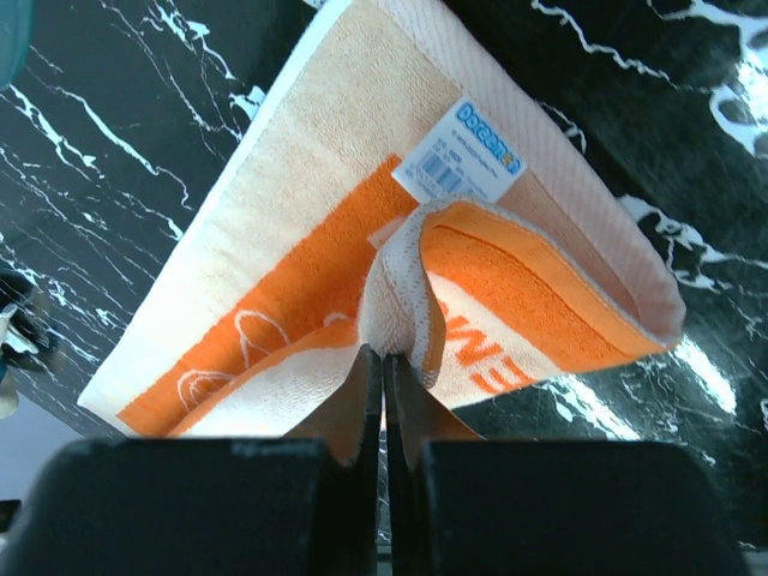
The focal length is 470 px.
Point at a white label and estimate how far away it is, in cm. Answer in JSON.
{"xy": [462, 166], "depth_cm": 17.1}
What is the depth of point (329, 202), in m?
0.214
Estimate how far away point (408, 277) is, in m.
0.139
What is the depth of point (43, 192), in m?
0.319
